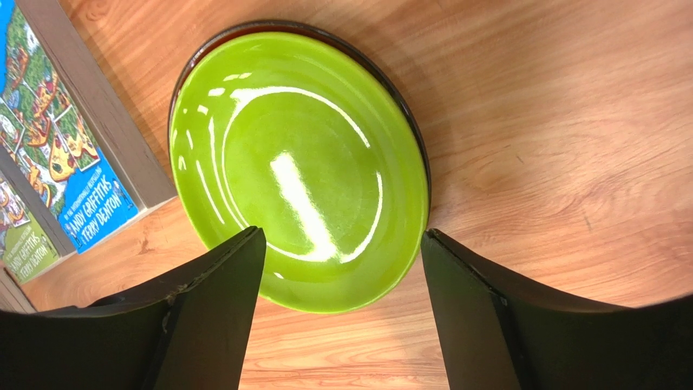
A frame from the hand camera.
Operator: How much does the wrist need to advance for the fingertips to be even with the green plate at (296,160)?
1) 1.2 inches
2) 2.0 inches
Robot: 2) 2.0 inches
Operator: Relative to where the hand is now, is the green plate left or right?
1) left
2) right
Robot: 1) left
